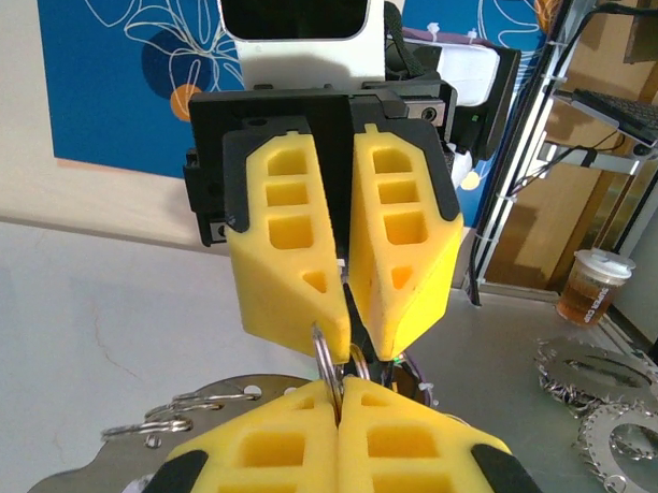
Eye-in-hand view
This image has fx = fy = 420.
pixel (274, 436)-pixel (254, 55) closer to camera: pixel (274, 436)
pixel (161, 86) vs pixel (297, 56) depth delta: 54cm
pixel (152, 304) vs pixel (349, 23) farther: pixel (152, 304)
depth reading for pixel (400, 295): 10cm
